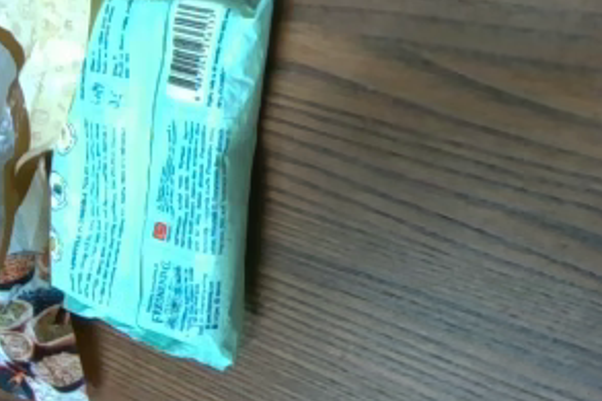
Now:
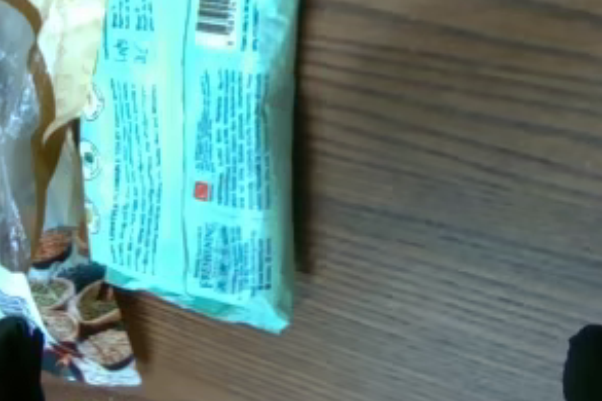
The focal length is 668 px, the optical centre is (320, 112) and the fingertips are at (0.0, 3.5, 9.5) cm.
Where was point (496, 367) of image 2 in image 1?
out of view
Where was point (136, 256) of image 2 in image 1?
[94, 286]
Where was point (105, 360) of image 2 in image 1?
[56, 382]
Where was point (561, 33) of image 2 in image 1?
[502, 116]
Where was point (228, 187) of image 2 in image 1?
[185, 230]
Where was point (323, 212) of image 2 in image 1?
[274, 259]
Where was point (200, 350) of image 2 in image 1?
[150, 379]
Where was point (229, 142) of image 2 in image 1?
[189, 189]
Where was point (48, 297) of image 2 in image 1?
[6, 317]
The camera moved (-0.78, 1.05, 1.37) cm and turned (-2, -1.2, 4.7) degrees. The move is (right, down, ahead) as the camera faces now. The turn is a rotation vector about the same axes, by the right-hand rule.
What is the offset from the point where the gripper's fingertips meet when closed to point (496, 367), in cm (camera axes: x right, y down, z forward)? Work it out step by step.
Same point in image 1: out of view, so can't triangulate
Depth ≈ 20.1 cm
Right of the camera = (x - centre x) * depth / focal length = (496 - 320) * 20.1 / 668 = 5.3 cm
Down from the camera = (y - centre y) * depth / focal length = (367 - 112) * 20.1 / 668 = 7.7 cm
From the fingertips = (right, down, depth) - fingertips = (5.3, 7.7, 20.1) - (0.0, 3.5, 9.5) = (5.3, 4.2, 10.6) cm
Would closing now pinch that exact spot? no
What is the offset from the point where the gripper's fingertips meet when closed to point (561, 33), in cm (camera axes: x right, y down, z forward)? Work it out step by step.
Same point in image 1: (502, 116)
Lens distortion: small
With the camera's turn undone = (502, 116) rotated by (2, 1.2, -4.7) degrees = (516, 77)
Parallax in x = 516 - 561 = -45 px
Pixels from centre = 516 - 320 = 196 px
Depth = (focal length * move right - pixels from centre * move ahead) / parallax = (668 * (-0.78) - 196 * 1.37) / (-45) = (-521.04 - 268.52) / (-45) = -789.56 / (-45) = 17.5 cm
Right of the camera = (x - centre x) * depth / focal length = (561 - 320) * 17.5 / 668 = 6.3 cm
Down from the camera = (y - centre y) * depth / focal length = (33 - 112) * 17.5 / 668 = -2.1 cm
From the fingertips = (right, down, depth) - fingertips = (6.3, -2.1, 17.5) - (0.0, 3.5, 9.5) = (6.3, -5.6, 8.0) cm
Would closing now pinch that exact spot? no
